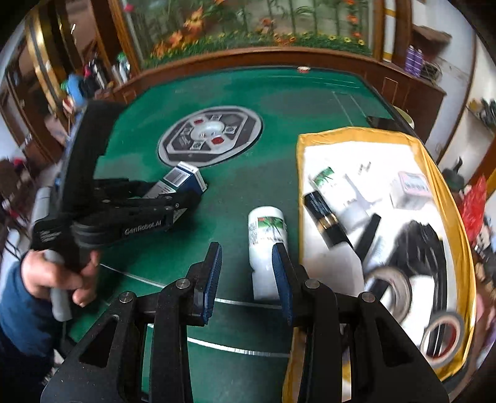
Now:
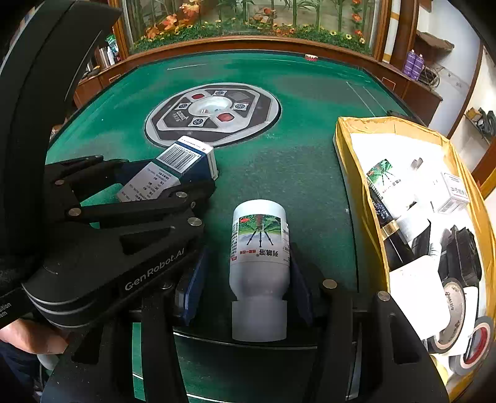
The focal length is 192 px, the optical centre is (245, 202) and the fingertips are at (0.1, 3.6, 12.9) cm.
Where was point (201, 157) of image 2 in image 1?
[190, 176]
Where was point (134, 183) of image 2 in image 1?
[149, 195]
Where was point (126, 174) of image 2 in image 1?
[143, 189]
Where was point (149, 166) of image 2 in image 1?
[158, 183]
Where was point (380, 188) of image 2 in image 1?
[322, 191]
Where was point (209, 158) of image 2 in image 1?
[196, 176]
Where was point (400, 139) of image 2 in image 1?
[360, 145]
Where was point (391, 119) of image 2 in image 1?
[348, 129]
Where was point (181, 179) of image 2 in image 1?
[177, 191]
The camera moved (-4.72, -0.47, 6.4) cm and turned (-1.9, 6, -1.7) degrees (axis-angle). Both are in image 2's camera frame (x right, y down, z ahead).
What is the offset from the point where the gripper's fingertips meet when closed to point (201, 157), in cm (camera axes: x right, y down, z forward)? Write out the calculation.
In image 1: (190, 176)
Lens distortion: small
With the camera's turn undone = (190, 176) rotated by (1.9, -6, 1.7) degrees = (168, 166)
Shift in x = 168 − 201 = -33 px
Pixels from centre = 168 − 245 = -77 px
Depth = (focal length × move right − pixels from centre × move ahead) / shift = (192 × (-4.72) − (-77) × 6.4) / (-33) = (-906.24 − (-492.8)) / (-33) = -413.44 / (-33) = 12.5 cm
Right of the camera = (x − centre x) × depth / focal length = (201 − 245) × 12.5 / 192 = -2.9 cm
Down from the camera = (y − centre y) × depth / focal length = (157 − 202) × 12.5 / 192 = -2.9 cm
From the fingertips = (right, down, depth) − fingertips = (-2.9, -2.9, 12.5) − (0.1, 3.6, 12.9) = (-3.0, -6.5, -0.4) cm
Between the fingers? no
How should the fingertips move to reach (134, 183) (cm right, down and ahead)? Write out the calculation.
In image 1: (149, 195)
Lens distortion: too large to triangulate
Estimated depth ≈ 12.1 cm
Right of the camera ≈ -8.0 cm
Down from the camera ≈ -1.4 cm
From the fingertips = (right, down, depth) − fingertips = (-8.0, -1.4, 12.1) − (0.1, 3.6, 12.9) = (-8.1, -5.0, -0.8) cm
Between the fingers? no
